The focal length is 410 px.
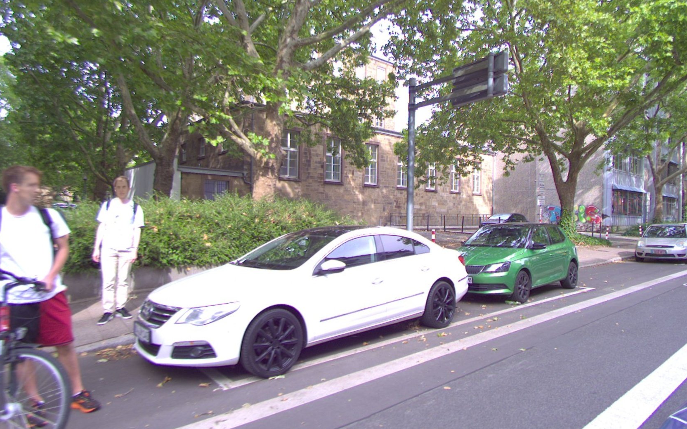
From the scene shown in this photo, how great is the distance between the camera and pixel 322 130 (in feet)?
92.4

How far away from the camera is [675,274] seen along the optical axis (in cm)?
1093

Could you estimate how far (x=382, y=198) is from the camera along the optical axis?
31818mm

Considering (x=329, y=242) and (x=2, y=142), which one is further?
(x=2, y=142)

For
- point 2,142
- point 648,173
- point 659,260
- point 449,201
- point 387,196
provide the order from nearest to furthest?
point 659,260 < point 387,196 < point 449,201 < point 648,173 < point 2,142

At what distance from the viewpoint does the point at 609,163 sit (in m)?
34.0

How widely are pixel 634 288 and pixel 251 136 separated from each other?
8579 mm

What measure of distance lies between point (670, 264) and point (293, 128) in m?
20.8

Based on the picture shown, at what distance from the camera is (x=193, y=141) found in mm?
31449

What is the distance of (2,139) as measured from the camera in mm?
61939

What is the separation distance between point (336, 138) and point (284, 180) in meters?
5.44

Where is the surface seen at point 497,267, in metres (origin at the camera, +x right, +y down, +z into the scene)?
(2.75, 0.92, 7.23)

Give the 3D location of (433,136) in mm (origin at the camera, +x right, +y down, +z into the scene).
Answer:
(4631, -3887, 21053)

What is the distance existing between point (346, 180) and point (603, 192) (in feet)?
73.4

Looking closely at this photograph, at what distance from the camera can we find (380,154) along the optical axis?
104 ft

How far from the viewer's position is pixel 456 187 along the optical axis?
126 feet

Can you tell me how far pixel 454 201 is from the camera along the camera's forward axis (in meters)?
37.6

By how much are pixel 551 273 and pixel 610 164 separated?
32.0 meters

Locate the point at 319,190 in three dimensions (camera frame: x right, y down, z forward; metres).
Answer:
(-1.65, -1.61, 28.13)

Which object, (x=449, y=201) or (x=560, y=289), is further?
(x=449, y=201)

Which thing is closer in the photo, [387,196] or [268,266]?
[268,266]

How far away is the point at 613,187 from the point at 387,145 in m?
19.4

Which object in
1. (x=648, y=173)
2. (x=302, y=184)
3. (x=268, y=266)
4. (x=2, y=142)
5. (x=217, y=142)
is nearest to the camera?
(x=268, y=266)
